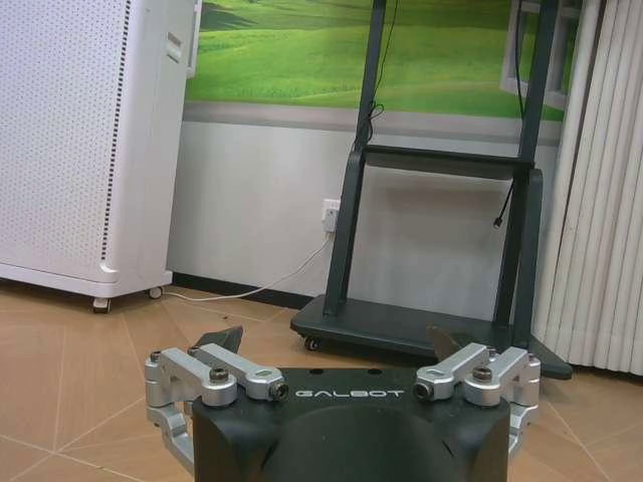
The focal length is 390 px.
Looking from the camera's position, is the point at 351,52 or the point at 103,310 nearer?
the point at 103,310

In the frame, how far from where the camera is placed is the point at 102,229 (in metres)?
1.10

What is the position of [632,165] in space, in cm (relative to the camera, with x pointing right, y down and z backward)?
(89.9, -22.0, -109.6)

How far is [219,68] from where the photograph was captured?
1550mm

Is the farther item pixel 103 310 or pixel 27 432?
pixel 103 310

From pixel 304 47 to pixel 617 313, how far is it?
4.428 feet

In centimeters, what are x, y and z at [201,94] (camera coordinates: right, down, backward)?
(-45.6, -59.7, -157.3)

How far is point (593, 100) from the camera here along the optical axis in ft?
3.67

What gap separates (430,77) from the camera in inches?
53.47

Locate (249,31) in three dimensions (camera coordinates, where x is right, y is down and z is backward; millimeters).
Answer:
(-253, -821, -1514)

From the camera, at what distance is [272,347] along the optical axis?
3.462 ft

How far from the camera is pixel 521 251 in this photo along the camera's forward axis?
1.07m

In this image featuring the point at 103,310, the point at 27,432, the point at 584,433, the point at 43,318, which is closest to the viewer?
the point at 27,432

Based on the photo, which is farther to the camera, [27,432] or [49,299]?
[49,299]

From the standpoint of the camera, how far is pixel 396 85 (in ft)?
4.55

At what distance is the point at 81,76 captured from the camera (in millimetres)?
1085

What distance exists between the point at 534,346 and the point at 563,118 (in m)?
0.76

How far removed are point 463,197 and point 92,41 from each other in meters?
1.22

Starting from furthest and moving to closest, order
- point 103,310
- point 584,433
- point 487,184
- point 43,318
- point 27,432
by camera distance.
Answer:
point 487,184, point 103,310, point 43,318, point 584,433, point 27,432

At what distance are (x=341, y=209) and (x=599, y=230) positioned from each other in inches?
29.52

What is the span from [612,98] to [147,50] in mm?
1336

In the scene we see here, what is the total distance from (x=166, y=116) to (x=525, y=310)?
1.20m

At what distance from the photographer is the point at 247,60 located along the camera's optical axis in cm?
152.1
